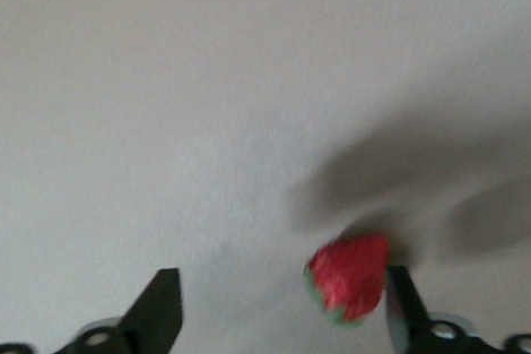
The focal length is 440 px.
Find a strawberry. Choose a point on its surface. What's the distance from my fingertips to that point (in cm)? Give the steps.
Where the fingertips would meet: at (283, 281), depth ≈ 16.4 cm
Strawberry: at (346, 272), depth ≈ 15.9 cm
Forward = object depth − fingertip depth = 15.9 − 16.4 = -0.5 cm
Right of the fingertips ≈ 2.3 cm
Down from the fingertips ≈ -0.5 cm
Distance = √(forward² + right² + down²) = √((-0.5)² + 2.3² + (-0.5)²) = 2.4 cm
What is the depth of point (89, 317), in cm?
24.7
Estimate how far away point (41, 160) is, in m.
0.24
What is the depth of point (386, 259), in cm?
17.5
